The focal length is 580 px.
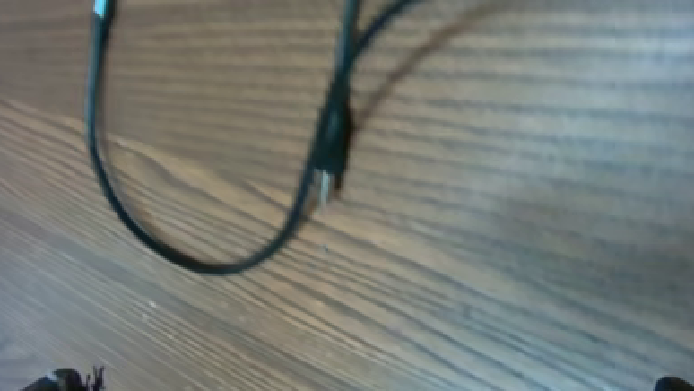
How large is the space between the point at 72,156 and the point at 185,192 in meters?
0.10

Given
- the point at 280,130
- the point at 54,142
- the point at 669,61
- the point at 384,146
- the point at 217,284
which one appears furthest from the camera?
the point at 54,142

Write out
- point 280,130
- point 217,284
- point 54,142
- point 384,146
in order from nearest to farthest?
point 384,146
point 280,130
point 217,284
point 54,142

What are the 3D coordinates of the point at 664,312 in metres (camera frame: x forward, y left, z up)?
(0.179, -0.101, -0.037)

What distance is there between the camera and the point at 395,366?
0.24 meters

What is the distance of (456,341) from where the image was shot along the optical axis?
221 millimetres

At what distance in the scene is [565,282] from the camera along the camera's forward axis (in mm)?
196

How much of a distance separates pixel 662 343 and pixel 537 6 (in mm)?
118

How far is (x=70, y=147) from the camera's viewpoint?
34.6 centimetres

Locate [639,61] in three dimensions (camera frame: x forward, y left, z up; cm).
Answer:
(17.6, -9.2, 4.2)

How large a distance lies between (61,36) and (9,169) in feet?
0.34

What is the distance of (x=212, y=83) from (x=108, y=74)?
0.08 meters

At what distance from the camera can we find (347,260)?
246 millimetres

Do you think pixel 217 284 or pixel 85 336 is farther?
pixel 85 336

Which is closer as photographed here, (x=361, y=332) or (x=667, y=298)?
(x=667, y=298)

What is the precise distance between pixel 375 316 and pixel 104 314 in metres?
0.19

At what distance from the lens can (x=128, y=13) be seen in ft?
1.00

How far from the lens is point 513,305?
0.679 ft

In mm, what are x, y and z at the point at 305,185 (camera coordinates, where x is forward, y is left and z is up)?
(250, 17, 4)

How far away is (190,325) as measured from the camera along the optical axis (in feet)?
1.00

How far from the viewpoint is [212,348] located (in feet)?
0.98

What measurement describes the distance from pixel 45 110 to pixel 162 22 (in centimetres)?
11.4

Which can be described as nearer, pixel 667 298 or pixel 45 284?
pixel 667 298
